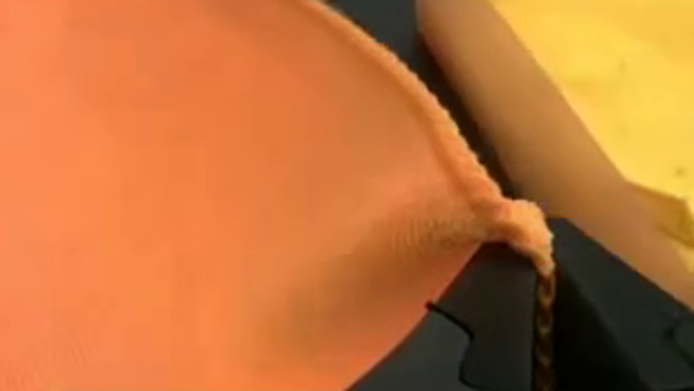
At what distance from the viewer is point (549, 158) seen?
26.0 centimetres

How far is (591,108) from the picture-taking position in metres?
0.319

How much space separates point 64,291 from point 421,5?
8.09 inches

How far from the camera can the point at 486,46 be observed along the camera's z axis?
0.942 ft

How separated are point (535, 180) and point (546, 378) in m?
0.195

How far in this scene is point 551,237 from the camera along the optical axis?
9.4 cm

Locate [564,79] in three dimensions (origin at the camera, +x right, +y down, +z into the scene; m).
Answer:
(0.103, -0.054, 0.329)

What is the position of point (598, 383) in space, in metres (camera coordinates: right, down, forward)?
(0.025, 0.019, 0.071)

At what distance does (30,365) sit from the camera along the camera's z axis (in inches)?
8.80

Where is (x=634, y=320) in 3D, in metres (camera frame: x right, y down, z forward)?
(0.028, 0.012, 0.069)

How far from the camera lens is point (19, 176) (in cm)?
25.1

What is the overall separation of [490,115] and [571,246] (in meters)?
0.217

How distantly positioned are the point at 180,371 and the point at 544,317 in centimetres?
13.8

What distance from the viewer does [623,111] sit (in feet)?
1.049

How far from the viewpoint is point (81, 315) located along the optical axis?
0.225m

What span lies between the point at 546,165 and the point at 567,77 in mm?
85

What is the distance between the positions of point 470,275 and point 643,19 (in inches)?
12.67

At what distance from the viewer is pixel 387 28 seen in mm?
373
